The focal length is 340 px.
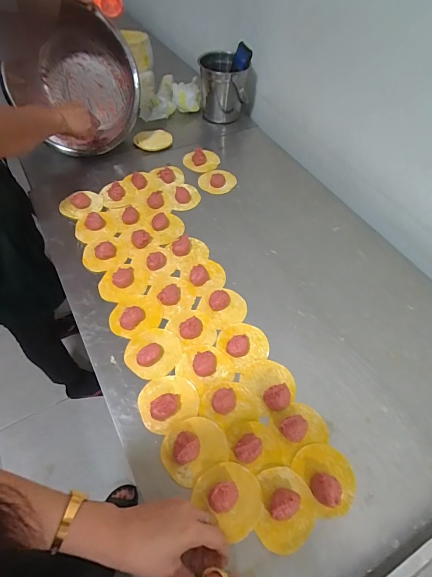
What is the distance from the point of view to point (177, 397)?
48.6cm

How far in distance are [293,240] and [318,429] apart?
351mm

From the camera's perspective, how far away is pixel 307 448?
0.455m

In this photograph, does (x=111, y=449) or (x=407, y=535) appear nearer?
(x=407, y=535)

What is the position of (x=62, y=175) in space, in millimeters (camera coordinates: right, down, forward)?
(-364, -266, 802)

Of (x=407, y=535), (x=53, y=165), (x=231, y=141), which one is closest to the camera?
(x=407, y=535)

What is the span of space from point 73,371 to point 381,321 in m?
0.950

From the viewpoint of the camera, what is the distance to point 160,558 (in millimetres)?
333

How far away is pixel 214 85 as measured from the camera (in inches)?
31.66

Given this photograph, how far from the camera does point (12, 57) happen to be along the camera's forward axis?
2.280 ft

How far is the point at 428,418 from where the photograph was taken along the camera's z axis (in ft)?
1.592

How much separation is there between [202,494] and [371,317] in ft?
1.242

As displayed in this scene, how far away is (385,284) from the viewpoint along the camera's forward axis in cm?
61.0

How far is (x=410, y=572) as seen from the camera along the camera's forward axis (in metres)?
0.349

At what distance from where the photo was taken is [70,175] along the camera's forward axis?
0.808 meters

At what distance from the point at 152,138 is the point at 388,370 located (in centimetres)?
70.4

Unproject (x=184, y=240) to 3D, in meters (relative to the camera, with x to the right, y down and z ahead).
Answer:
(-0.061, -0.093, 0.656)

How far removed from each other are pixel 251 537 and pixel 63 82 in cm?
102.4

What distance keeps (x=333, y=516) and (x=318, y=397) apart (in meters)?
0.146

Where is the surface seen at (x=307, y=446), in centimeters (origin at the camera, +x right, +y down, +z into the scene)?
(12.3, 21.2, 45.8)

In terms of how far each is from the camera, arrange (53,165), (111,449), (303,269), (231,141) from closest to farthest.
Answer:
(303,269) → (53,165) → (231,141) → (111,449)

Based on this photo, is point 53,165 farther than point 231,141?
No
